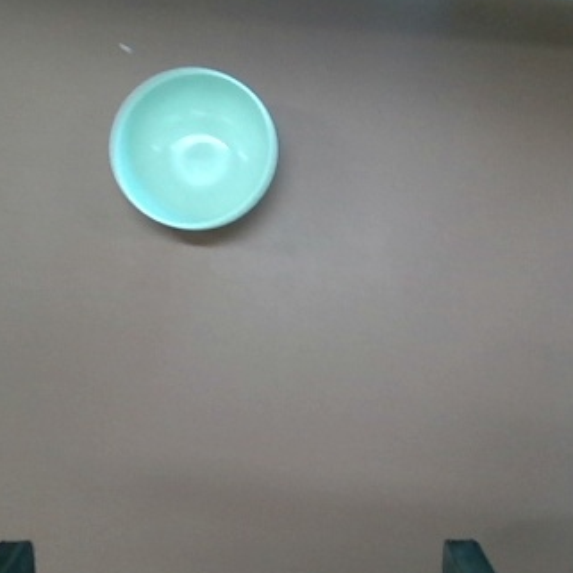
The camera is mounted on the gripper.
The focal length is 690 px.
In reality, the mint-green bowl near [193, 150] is 141 millimetres wide.
